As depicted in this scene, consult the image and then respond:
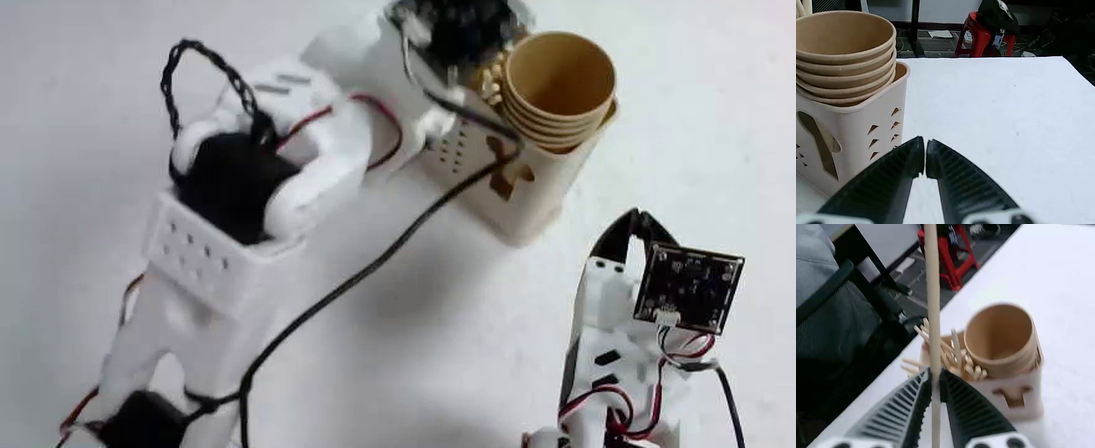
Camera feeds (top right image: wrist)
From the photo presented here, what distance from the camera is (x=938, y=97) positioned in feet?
1.341

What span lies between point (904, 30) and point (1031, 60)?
1.245m

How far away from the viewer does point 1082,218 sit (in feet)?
0.952

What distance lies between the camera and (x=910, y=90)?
0.417 m

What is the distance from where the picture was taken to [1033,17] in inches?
63.83

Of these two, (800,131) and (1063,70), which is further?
(1063,70)

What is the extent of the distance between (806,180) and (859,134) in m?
0.165

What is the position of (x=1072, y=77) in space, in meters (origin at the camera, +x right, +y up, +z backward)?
(0.235, 0.065, -0.482)

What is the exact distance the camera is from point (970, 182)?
9.9cm

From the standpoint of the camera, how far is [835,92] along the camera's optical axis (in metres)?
0.153

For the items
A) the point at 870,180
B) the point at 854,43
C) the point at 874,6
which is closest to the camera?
the point at 870,180

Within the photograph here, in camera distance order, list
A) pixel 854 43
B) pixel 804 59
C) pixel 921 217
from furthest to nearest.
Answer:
pixel 921 217 → pixel 854 43 → pixel 804 59

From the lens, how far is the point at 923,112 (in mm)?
383

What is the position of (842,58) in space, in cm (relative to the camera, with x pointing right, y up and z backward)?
(-5.8, 3.0, -14.1)

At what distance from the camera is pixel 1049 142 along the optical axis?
0.363 metres

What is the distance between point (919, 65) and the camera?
46.8cm

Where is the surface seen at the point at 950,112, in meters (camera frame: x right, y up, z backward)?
(0.007, -0.001, -0.387)

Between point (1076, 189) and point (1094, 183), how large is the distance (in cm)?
2.6

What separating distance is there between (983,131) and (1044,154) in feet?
0.274

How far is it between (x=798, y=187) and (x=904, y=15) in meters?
1.418

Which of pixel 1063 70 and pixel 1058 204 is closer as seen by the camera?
pixel 1058 204

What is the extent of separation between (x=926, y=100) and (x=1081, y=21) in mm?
1014

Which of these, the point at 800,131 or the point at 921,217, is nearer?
the point at 800,131
